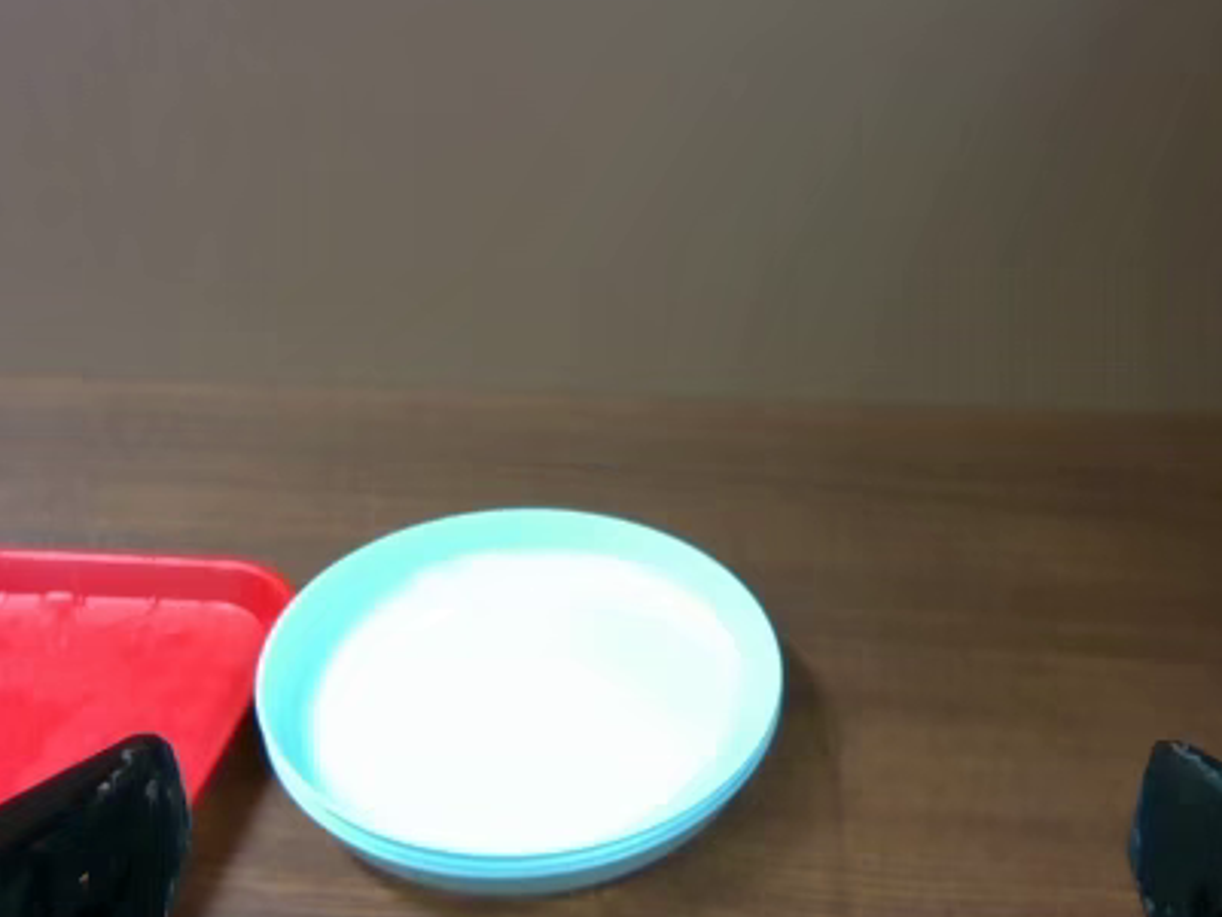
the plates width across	17.7 centimetres
